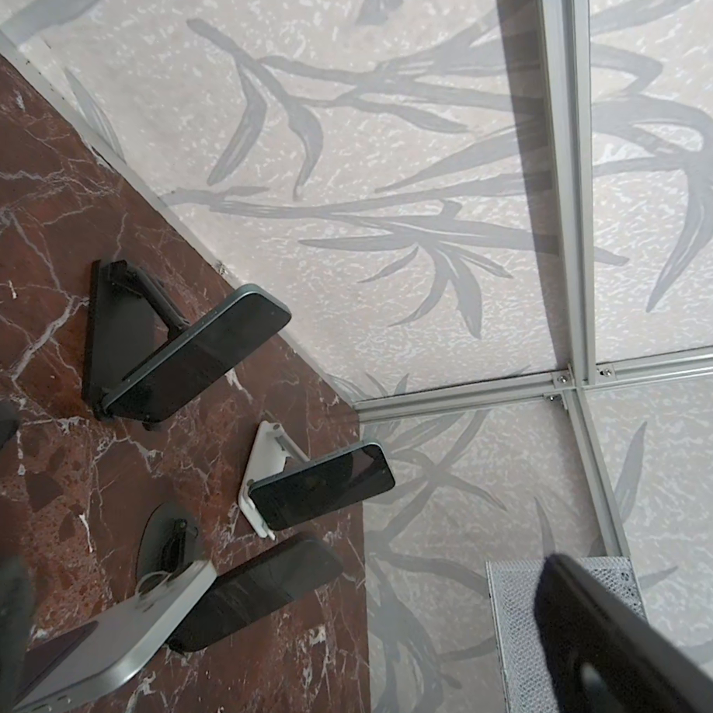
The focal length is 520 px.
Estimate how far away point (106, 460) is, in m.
0.41
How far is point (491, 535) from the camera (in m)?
0.84
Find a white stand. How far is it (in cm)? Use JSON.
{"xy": [278, 448], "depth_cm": 63.9}
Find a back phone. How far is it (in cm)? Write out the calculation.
Location: (231, 332)
Endpoints: (119, 416), (274, 299)
Span in pixels = √((274 - 119)² + (416 - 299)²) = 194 px
True span ≈ 14.8 cm
Depth = focal length · true span / span in pixels = 520 · 14.8 / 194 = 39.7 cm
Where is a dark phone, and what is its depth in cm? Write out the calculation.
Location: (350, 474)
Endpoints: (259, 510), (387, 462)
Span in pixels = √((387 - 259)² + (510 - 462)²) = 137 px
True span ≈ 14.4 cm
Depth = focal length · true span / span in pixels = 520 · 14.4 / 137 = 54.7 cm
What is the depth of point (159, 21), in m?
0.42
